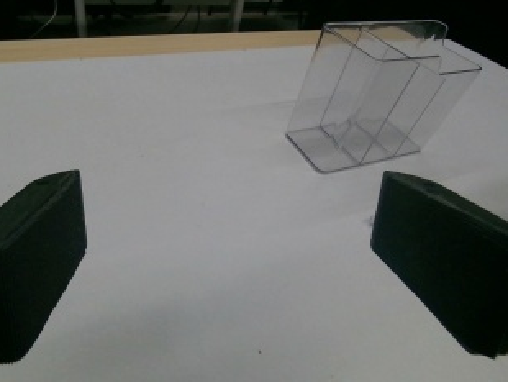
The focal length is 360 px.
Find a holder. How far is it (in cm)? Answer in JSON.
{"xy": [389, 81], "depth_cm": 24.3}
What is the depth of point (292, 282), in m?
0.220
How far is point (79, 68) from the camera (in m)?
0.368
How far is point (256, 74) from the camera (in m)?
0.410
